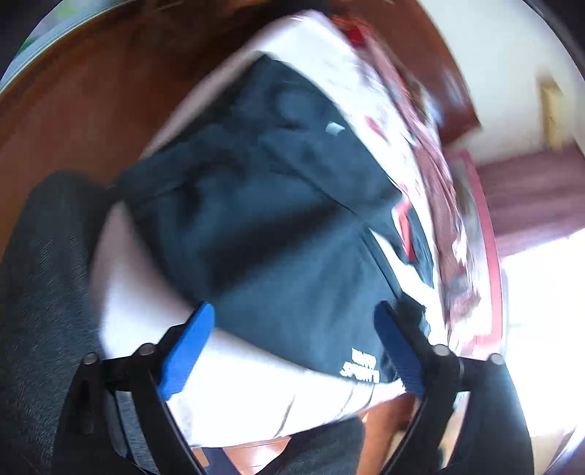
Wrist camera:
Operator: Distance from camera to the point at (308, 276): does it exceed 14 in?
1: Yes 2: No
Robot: 2
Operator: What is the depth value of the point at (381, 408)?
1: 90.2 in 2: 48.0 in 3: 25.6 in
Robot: 2
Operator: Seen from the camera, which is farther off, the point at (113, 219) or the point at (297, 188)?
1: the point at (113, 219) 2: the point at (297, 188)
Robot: 2
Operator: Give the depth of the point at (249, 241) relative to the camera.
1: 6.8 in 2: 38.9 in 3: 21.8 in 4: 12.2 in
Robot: 1
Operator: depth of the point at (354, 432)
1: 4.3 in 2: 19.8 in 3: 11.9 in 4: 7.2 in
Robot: 3
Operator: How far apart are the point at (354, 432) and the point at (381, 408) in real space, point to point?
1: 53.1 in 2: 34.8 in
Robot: 1
